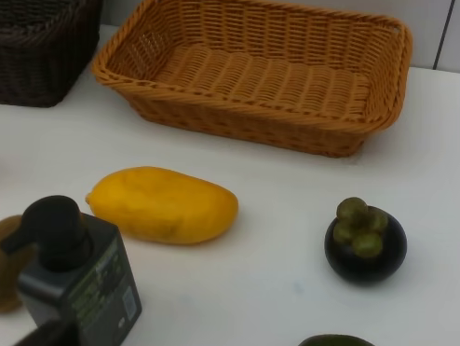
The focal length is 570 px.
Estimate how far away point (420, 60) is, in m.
0.694
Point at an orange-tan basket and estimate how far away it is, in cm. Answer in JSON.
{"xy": [290, 76], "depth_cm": 66.4}
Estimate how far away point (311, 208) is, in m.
0.522
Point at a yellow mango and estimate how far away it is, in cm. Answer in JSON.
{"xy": [155, 203], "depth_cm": 45.4}
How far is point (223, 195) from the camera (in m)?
0.474
